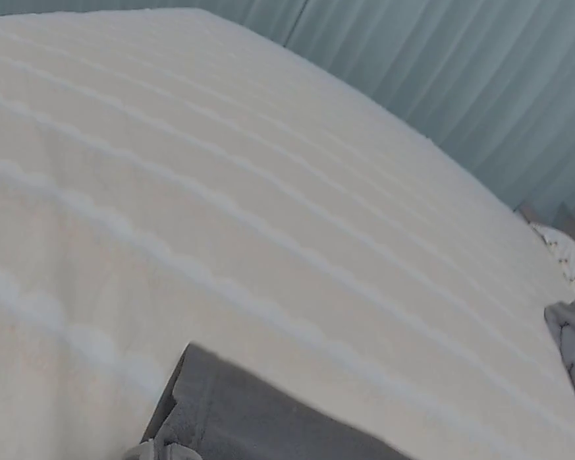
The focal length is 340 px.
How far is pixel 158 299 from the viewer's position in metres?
0.170

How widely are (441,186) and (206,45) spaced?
1.856 ft

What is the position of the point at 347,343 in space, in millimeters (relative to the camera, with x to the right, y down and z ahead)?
(43, 75, 233)

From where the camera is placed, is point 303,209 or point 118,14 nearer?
point 303,209

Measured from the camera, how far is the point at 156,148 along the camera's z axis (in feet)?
0.897

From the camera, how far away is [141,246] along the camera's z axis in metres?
0.189

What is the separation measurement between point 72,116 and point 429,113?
1.510 m

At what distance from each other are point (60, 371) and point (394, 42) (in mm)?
1564

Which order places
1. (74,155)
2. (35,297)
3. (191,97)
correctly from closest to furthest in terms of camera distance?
(35,297)
(74,155)
(191,97)

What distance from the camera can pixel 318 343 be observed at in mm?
216

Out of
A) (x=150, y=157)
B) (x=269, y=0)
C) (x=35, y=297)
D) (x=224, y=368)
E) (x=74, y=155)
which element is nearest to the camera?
(x=35, y=297)

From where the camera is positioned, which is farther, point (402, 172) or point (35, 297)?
point (402, 172)

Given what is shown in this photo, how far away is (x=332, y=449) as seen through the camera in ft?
0.536

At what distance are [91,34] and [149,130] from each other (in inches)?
11.89

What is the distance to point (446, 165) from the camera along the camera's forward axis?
3.345ft

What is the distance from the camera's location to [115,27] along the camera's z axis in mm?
515

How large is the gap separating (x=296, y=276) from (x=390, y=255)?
0.489 feet

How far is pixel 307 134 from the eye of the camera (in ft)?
1.624

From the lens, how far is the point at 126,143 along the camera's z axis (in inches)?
10.11

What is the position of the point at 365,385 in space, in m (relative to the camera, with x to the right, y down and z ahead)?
(0.055, 0.097, 0.216)

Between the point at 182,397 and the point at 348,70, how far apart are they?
4.948 feet

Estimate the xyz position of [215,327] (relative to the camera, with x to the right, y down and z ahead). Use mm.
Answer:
(-38, 53, 179)

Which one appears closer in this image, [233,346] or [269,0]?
[233,346]
